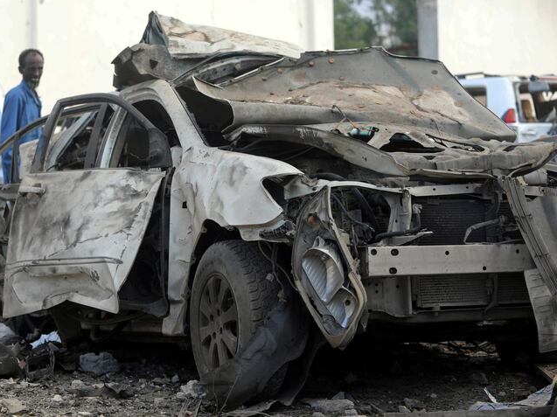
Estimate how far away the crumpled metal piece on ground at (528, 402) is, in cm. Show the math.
Edges: (469, 410), (552, 391)
Actual size ≈ 37.6 cm
Size in pixels = √((552 − 469)² + (410 − 391)²) = 85 px
Focal length ≈ 1070 px
Distance = focal length × actual size / size in pixels = 1070 × 37.6 / 85 = 473.3 cm
